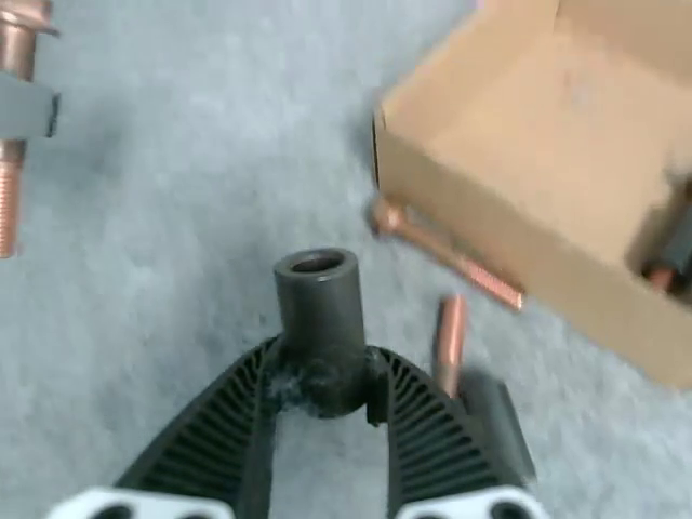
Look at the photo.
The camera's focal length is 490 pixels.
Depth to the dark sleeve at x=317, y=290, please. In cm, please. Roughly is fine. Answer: around 10 cm
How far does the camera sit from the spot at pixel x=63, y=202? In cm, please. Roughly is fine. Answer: around 25 cm
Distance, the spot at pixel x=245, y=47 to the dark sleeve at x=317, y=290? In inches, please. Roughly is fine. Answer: around 9 in
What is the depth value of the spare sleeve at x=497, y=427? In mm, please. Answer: around 173 mm
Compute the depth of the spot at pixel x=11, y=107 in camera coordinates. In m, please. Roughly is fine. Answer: around 0.14 m
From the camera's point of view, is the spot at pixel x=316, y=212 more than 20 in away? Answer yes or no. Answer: no
